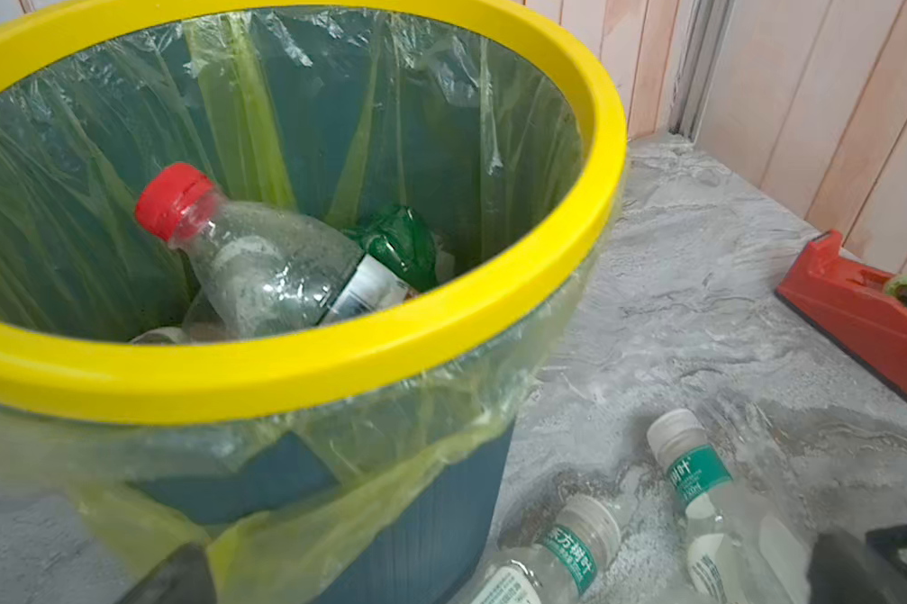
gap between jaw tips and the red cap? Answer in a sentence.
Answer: The straight-line distance between the gripper tips and the red cap is 227mm.
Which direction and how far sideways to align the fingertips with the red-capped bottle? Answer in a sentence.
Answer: The lateral shift required before the jaws line up with the red-capped bottle is 95mm to the left.
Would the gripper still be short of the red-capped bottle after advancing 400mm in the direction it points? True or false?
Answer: False
